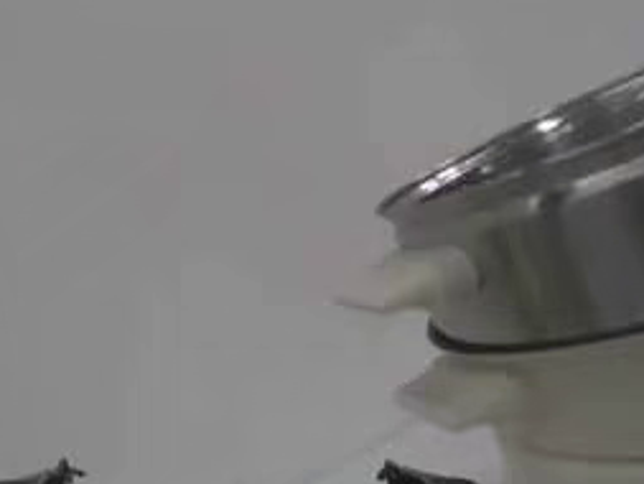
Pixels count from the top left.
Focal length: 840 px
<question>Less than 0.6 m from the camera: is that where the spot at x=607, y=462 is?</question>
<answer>Yes.</answer>
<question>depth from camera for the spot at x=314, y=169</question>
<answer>0.722 m.</answer>
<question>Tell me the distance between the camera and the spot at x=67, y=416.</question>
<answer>0.623 m.</answer>
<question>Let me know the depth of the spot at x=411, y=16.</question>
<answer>0.769 m.</answer>
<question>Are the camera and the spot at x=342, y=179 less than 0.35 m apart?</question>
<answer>No.</answer>
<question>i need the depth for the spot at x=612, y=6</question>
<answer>0.861 m.</answer>
